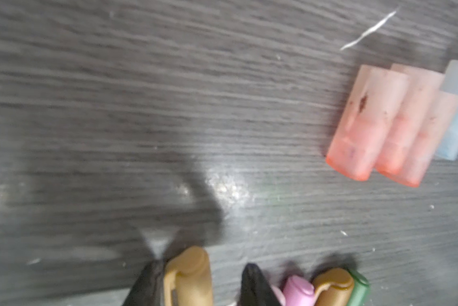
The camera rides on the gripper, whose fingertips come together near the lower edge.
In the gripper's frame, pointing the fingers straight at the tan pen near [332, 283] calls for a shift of 6.4 cm to the right and 3.0 cm down.
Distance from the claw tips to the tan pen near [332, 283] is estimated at 7.3 cm.
